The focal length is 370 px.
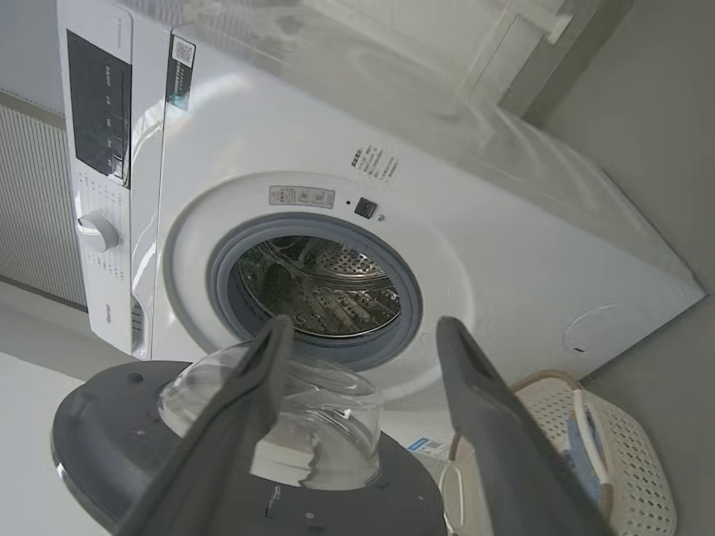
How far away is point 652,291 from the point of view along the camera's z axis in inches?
17.61

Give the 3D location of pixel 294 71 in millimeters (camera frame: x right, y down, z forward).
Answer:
(-64, -200, 373)

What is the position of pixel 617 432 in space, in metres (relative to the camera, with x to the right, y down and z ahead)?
(0.282, 0.178, 0.398)

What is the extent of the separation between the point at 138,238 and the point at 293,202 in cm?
23.7

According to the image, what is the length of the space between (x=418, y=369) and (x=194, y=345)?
1.244 ft

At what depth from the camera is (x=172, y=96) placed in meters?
0.371

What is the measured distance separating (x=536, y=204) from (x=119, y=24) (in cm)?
45.4

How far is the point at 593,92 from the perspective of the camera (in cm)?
88.1

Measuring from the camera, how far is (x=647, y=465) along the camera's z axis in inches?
15.38

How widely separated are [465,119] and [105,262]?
573 mm

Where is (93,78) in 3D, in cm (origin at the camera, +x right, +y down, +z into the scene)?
(-28.1, -20.2, 37.8)

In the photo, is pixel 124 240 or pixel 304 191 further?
pixel 124 240

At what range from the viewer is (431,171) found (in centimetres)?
37.9

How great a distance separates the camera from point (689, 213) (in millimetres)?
534

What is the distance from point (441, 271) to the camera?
478 mm

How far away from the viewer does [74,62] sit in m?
0.374

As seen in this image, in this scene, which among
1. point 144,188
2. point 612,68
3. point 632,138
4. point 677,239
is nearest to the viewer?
point 144,188

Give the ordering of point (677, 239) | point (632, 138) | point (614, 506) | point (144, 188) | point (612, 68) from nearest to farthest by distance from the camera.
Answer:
point (614, 506)
point (144, 188)
point (677, 239)
point (632, 138)
point (612, 68)

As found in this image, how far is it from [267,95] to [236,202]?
5.49 inches

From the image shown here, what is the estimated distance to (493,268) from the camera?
448 millimetres

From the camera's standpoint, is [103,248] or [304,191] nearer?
[304,191]

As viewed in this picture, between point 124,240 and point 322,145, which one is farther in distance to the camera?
point 124,240

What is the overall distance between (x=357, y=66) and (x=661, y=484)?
595mm
